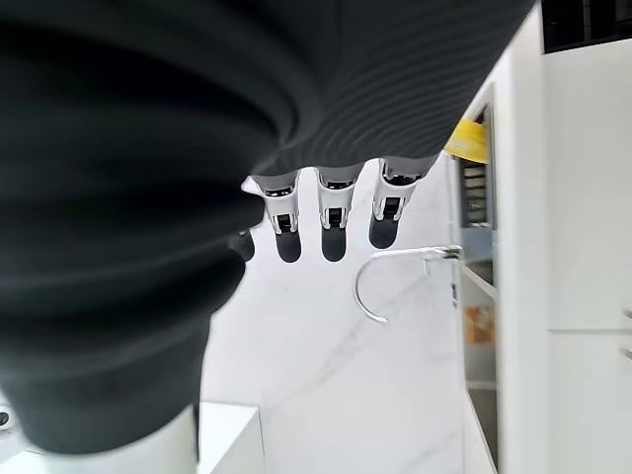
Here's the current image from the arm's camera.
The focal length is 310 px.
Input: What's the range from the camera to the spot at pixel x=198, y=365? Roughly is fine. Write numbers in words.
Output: seven centimetres
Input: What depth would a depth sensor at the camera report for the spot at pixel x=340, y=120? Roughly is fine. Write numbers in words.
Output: eight centimetres
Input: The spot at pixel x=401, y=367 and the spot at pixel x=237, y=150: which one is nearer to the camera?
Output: the spot at pixel x=237, y=150
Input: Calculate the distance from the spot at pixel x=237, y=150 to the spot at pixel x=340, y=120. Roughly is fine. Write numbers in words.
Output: three centimetres
